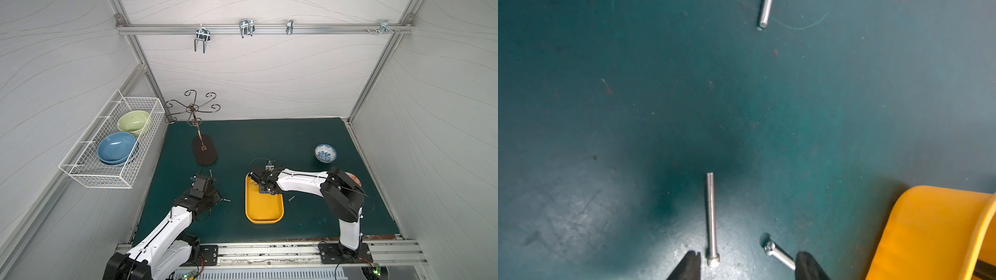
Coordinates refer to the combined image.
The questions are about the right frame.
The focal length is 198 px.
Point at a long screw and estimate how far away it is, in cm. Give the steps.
Location: (712, 219)
Edges: (706, 173), (713, 267)
Span in the image = sqrt((713 - 706)^2 + (267 - 173)^2) = 94 px
Physical span ≈ 5.6 cm
Depth = focal length * physical span / span in the image = 198 * 5.6 / 94 = 11.8 cm
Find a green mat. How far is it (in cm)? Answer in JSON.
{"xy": [590, 103], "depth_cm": 9.6}
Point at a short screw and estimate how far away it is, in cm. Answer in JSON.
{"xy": [778, 253], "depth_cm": 14.2}
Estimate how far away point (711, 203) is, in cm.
12.1
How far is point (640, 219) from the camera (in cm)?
10.8
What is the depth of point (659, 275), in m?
0.11
